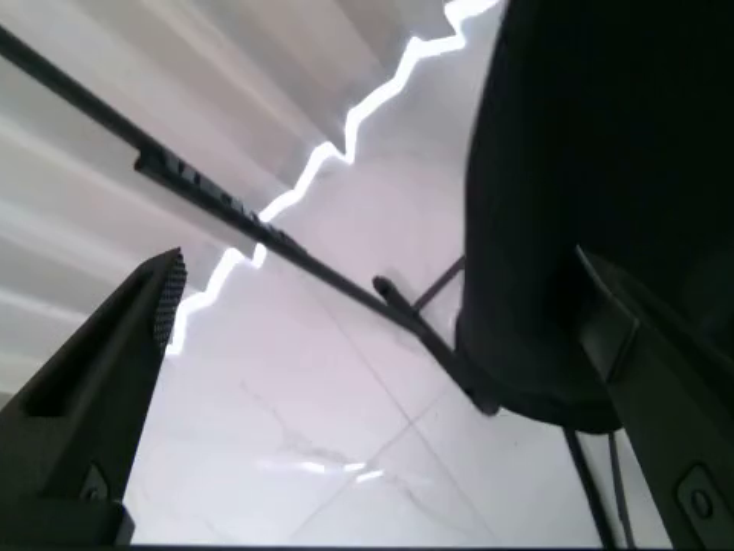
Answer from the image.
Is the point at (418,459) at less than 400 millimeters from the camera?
No
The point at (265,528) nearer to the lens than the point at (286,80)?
Yes
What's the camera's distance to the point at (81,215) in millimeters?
1147 millimeters
